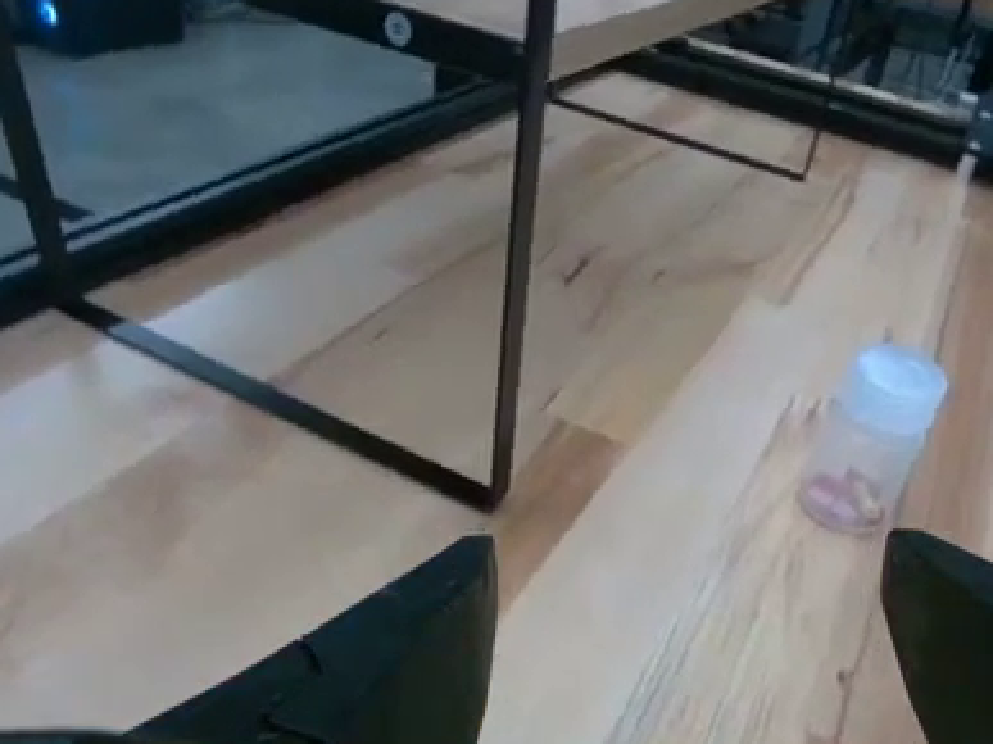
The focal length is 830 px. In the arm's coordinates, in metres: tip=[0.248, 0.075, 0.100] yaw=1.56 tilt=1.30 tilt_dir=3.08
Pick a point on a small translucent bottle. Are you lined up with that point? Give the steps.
Small translucent bottle: pixel (881, 409)
Where the gripper would land if it went straight down: below the picture
Offset right in the picture ≈ 0.087 m
Offset up in the picture ≈ 0.145 m
Picture right, in the arm's axes = (cos(yaw), sin(yaw)) = (cos(1.56), sin(1.56)) = (0.011, 1.000)
Picture up, in the arm's axes = (-sin(yaw), cos(yaw)) = (-1.000, 0.011)
Move = offset right × picture right + offset up × picture up = 0.087 × (0.011, 1.000) + 0.145 × (-1.000, 0.011) = (-0.144, 0.089) m
Target = tip + move = (0.248, 0.075) + (-0.144, 0.089) = (0.104, 0.164) m
Distance to move = √((-0.144)² + 0.089²) = 0.169 m
Lined up (within 0.02 m)? 0.169 ≥ 0.02, so no
